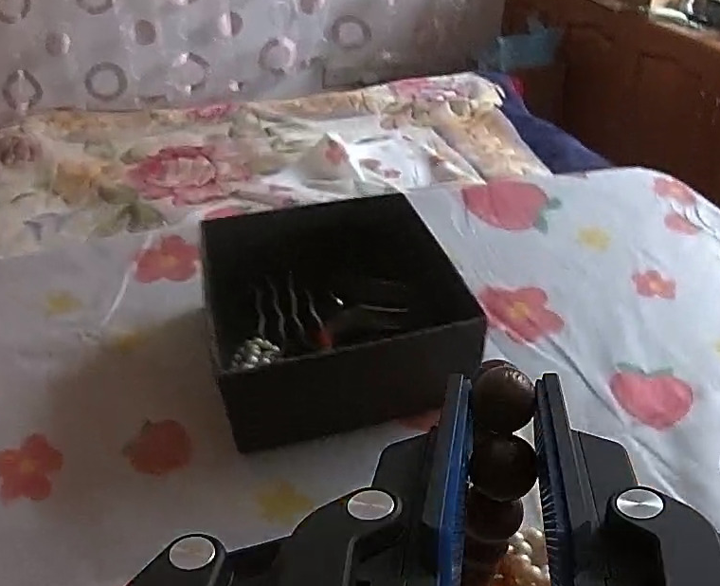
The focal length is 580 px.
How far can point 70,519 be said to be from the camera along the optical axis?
241 millimetres

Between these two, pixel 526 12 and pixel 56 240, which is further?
pixel 526 12

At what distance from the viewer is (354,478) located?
0.865ft

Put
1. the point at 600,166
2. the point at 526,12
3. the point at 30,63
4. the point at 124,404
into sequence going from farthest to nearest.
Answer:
the point at 526,12 > the point at 30,63 > the point at 600,166 > the point at 124,404

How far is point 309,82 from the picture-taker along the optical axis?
2130mm

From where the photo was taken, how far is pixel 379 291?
36.0 centimetres

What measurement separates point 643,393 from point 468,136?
3.343 ft

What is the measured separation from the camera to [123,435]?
28.3cm

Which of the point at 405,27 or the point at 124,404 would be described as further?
the point at 405,27

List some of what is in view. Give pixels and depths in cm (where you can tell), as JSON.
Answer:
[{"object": "bed", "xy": [220, 162], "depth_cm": 115.4}, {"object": "black open box", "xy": [335, 303], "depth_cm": 35.9}, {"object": "brown wooden bead bracelet", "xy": [499, 445]}]

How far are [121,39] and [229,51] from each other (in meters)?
0.41

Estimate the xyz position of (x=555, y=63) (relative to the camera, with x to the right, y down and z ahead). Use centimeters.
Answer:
(66.0, -80.6, 184.0)

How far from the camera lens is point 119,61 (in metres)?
1.84

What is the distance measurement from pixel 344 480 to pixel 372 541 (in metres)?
0.20

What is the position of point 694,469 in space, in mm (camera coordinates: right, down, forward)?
(163, 94, 249)

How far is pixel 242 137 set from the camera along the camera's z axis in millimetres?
1246

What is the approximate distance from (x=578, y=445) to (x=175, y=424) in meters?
0.24

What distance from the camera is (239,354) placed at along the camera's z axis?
313mm
